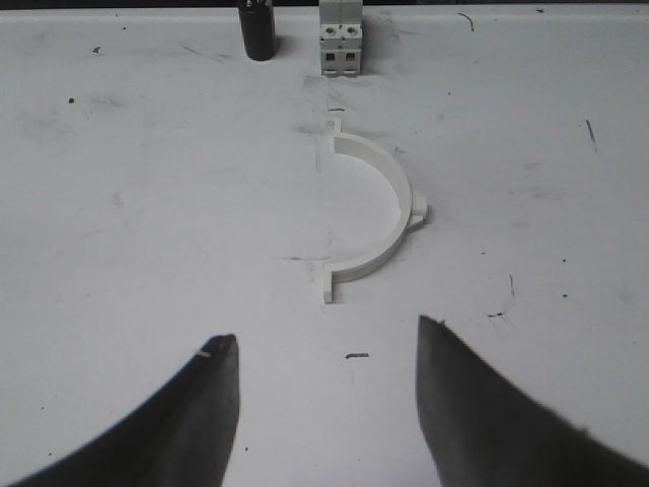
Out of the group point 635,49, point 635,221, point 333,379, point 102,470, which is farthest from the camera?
point 635,49

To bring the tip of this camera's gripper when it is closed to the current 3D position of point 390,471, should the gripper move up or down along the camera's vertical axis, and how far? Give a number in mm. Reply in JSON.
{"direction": "down", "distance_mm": 108}

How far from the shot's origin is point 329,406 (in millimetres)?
312

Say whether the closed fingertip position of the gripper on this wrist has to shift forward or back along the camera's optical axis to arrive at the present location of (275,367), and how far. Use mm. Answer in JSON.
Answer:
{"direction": "forward", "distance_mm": 209}

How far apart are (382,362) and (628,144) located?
0.886 feet

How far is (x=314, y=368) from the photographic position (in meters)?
0.324

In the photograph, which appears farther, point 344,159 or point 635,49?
point 635,49

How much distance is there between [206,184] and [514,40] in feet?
1.024

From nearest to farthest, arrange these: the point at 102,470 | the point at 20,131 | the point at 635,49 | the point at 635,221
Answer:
the point at 102,470, the point at 635,221, the point at 20,131, the point at 635,49

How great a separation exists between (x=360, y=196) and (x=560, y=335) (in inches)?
6.65

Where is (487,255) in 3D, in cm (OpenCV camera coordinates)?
(11.9, 1.7, 36.0)

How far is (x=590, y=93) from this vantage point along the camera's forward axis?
1.416ft

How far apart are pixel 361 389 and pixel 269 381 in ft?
0.194

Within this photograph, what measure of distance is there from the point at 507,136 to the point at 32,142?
395 mm

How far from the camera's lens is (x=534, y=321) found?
0.335 metres

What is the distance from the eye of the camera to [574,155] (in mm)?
401

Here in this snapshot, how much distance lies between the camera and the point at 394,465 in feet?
0.968

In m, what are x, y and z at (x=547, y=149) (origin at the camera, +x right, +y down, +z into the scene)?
(0.182, -0.066, 0.405)

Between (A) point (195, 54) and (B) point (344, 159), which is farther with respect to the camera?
(A) point (195, 54)

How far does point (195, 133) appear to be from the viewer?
0.424 m

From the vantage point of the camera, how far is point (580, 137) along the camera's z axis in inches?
16.12

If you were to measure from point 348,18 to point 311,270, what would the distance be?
0.215m

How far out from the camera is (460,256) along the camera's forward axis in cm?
36.1

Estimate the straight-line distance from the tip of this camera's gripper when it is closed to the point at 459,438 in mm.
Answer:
36

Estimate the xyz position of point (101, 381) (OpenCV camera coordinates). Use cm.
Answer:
(-14.1, 9.7, 32.5)

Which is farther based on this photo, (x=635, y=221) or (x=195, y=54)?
(x=195, y=54)

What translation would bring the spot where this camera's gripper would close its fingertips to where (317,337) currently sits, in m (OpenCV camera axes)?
(-0.005, 0.039, 0.218)
